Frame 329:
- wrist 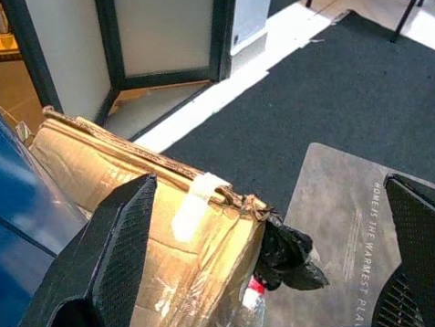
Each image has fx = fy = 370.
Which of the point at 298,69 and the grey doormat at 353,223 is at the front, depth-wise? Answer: the grey doormat at 353,223
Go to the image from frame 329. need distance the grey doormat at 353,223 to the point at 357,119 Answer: approx. 345 millimeters
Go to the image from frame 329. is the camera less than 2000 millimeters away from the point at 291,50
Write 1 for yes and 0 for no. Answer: 1
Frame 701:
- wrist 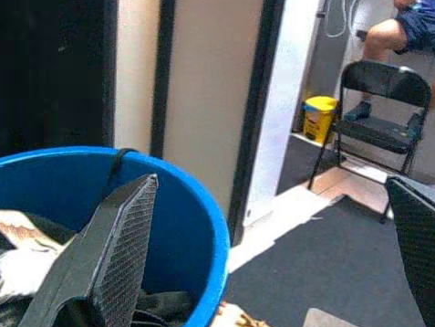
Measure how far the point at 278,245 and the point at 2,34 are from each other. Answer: approx. 1150 millimeters
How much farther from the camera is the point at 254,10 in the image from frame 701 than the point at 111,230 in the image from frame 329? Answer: 898 millimeters
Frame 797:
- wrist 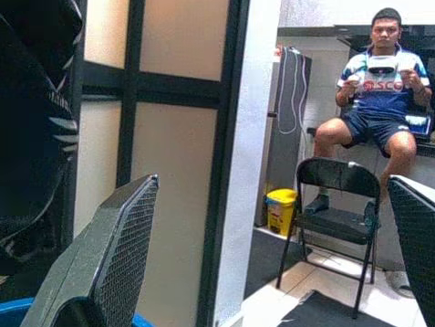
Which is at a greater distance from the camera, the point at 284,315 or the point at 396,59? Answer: the point at 396,59
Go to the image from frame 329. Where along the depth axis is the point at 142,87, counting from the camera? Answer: approx. 1038 millimeters
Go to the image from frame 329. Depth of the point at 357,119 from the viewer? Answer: approx. 1024 millimeters
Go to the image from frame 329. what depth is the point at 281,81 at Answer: approx. 1104 millimeters
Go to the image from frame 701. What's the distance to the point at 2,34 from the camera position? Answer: approx. 399 millimeters
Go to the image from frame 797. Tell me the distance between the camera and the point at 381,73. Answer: approx. 1793 millimeters
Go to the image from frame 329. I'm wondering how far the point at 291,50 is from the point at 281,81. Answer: approx. 176 millimeters
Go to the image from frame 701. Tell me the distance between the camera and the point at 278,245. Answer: approx. 1361 millimeters
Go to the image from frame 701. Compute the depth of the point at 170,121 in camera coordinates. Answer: approx. 1013 millimeters
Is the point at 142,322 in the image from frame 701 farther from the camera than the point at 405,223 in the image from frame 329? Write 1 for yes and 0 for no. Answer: 1
